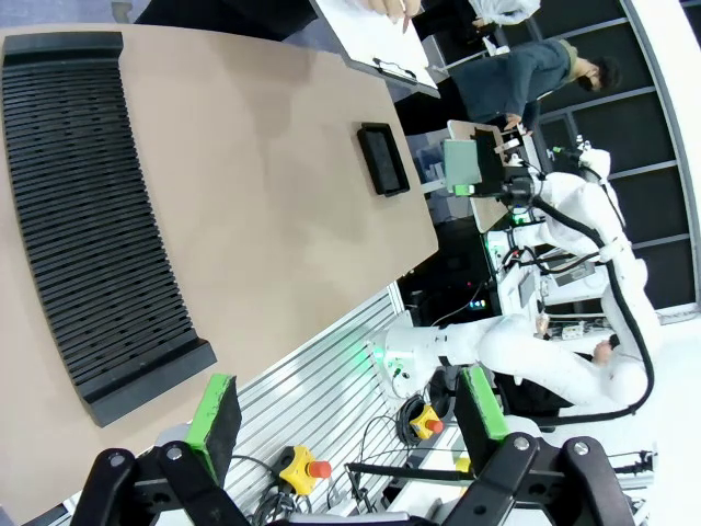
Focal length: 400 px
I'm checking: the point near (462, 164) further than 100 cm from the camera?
no
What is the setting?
A robotics lab or workshop
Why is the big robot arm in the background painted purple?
The robot arm in the background is actually white, not purple.
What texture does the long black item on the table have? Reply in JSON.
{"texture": "ridged, with many parallel slots"}
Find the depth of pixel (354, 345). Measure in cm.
102.0
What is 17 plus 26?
17 plus 26 is 43.
